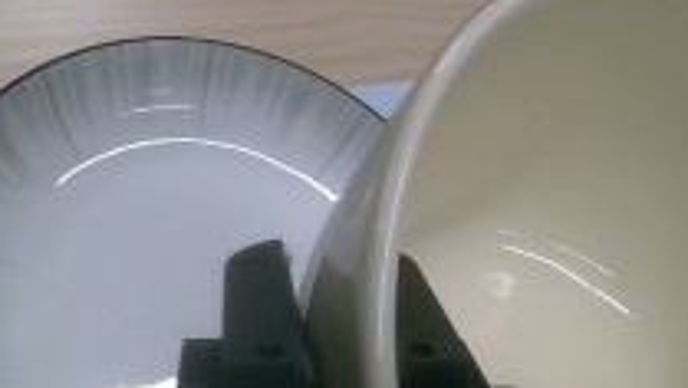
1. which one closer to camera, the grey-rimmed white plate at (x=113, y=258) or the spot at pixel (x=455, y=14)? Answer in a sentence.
The grey-rimmed white plate at (x=113, y=258) is closer.
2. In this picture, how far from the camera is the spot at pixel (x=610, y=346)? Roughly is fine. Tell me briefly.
Somewhere near 15 centimetres.
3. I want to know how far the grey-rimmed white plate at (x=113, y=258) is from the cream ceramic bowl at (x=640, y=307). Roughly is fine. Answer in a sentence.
I get 15 centimetres.
